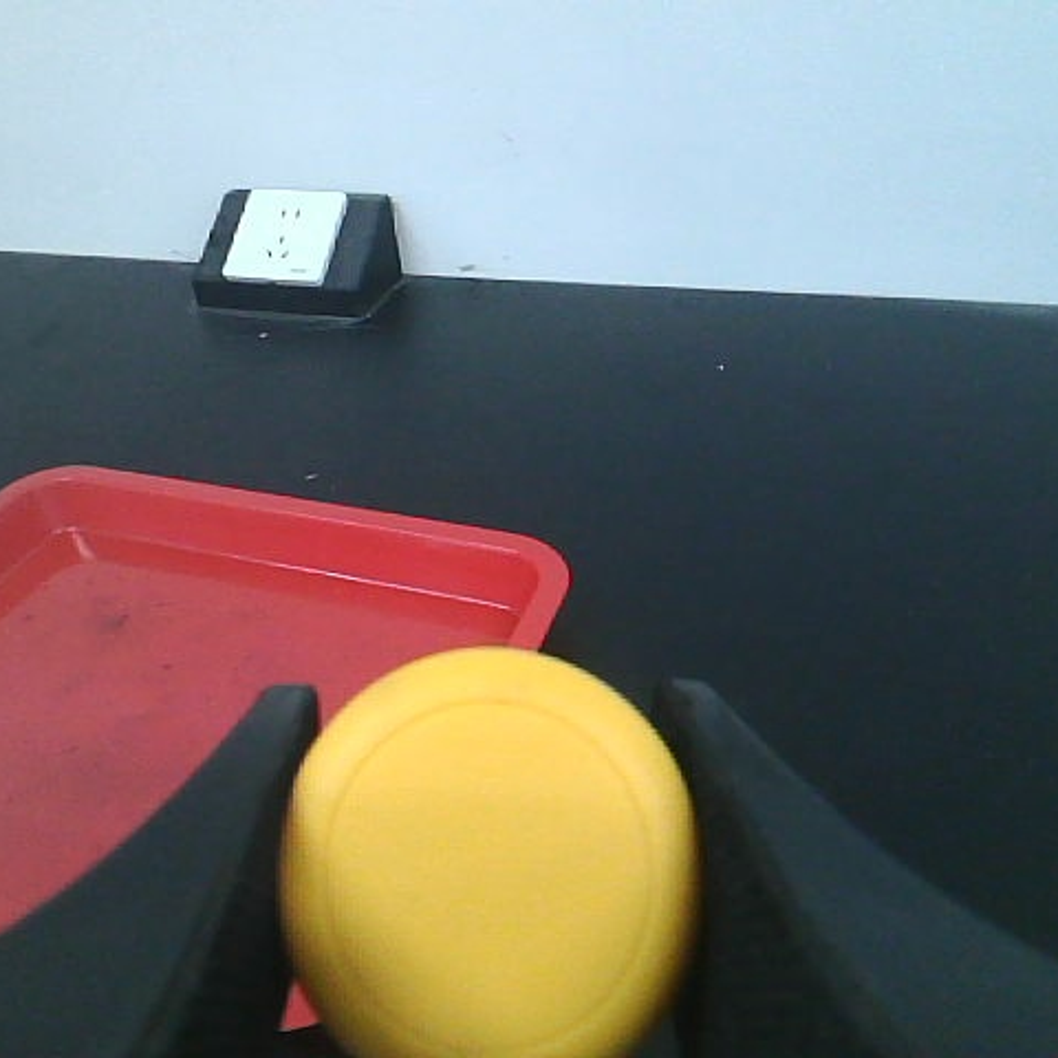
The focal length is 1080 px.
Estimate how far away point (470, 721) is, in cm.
9.8
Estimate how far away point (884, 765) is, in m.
0.44
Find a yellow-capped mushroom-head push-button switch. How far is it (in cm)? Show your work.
Pixel: (492, 887)
Edges: (285, 853), (695, 853)
Size in the image = 695 - 285 = 410 px
True size ≈ 3.4 cm
Distance = focal length · true size / size in the image = 1080 · 3.4 / 410 = 9.0 cm
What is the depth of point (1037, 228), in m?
0.75
